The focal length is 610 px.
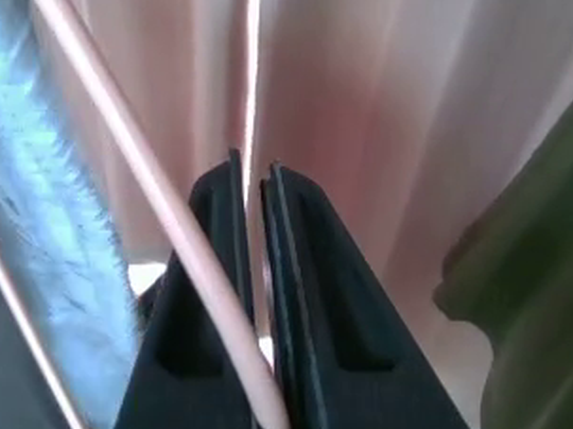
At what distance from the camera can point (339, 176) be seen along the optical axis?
71.6 cm

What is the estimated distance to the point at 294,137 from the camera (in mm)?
692

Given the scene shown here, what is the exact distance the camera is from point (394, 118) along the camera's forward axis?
24.58 inches

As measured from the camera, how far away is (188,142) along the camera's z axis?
751 mm

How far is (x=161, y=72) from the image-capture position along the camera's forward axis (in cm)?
67.3

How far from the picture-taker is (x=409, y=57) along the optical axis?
572mm
